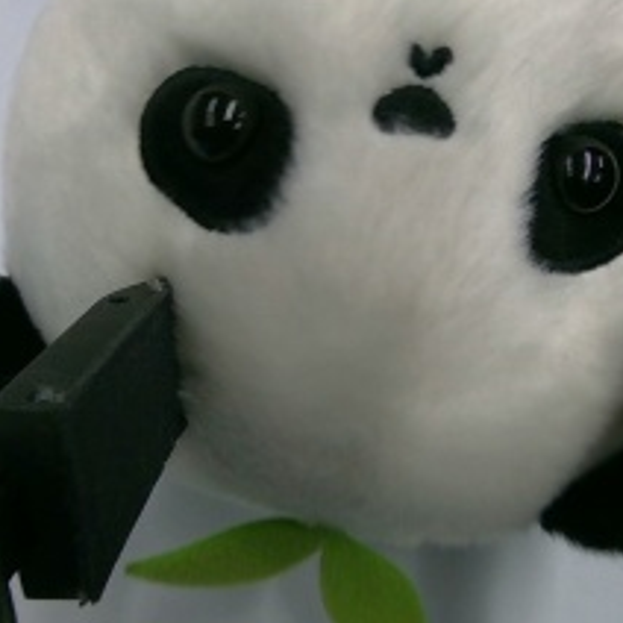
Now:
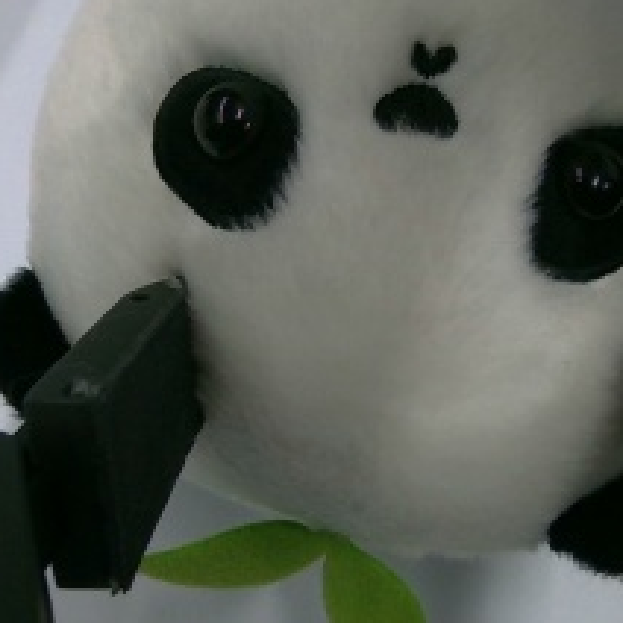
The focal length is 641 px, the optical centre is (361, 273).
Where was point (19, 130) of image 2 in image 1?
[17, 13]
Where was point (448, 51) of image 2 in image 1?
moved
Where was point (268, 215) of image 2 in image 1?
moved
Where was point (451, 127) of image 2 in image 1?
moved
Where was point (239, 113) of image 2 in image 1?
moved
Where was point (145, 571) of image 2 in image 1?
hidden
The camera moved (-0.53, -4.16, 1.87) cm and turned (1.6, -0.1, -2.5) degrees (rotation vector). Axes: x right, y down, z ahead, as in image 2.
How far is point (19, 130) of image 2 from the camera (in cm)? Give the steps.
Match in image 1: (17, 13)
Lens distortion: small
Corrected for the turn = (17, 13) rotated by (-1.6, 0.1, 2.5) degrees = (33, 19)
Parallax in y = 19 - 130 = -111 px
Pixels from centre = 19 - 273 = -254 px
Depth = (focal length · move down - pixels from centre · move ahead) / parallax = (641 · (-4.16) - (-254) · 1.87) / (-111) = (-2666.56 - (-474.98)) / (-111) = -2191.58 / (-111) = 19.7 cm
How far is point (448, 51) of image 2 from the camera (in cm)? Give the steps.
Match in image 1: it moved, so can't triangulate
Estimated depth ≈ 7.8 cm
